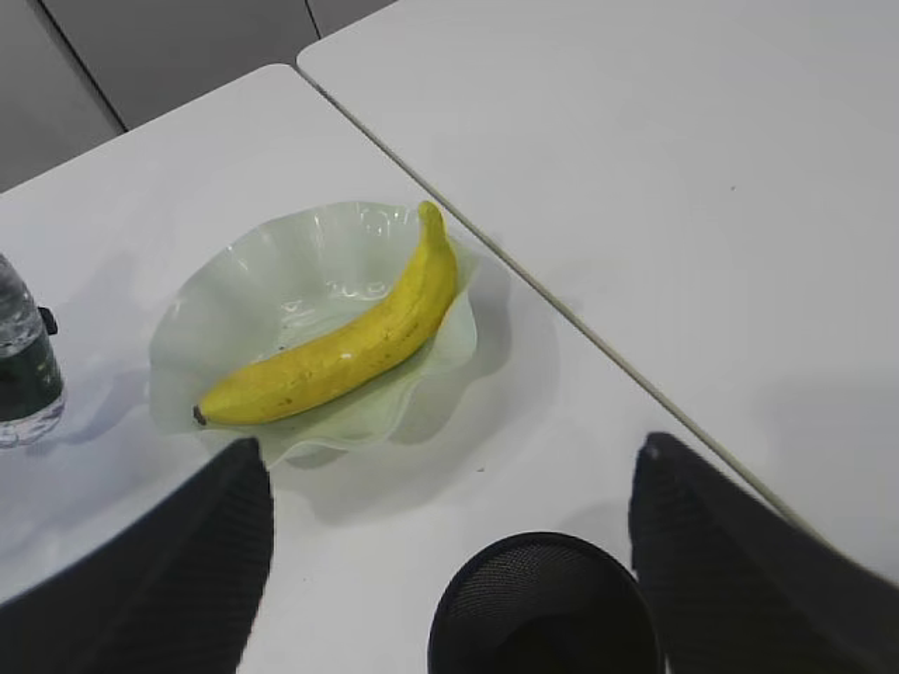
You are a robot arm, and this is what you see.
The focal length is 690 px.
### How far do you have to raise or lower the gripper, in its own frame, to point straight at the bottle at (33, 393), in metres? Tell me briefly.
Shift 0.128m down.

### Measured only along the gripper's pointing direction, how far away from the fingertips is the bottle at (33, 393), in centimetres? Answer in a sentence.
The forward distance from the fingertips along the gripper's axis to the bottle at (33, 393) is 23.9cm.

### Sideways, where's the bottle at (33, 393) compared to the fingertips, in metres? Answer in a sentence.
Centering the tool tip on the bottle at (33, 393) calls for a sideways translation of 0.225m to the left.

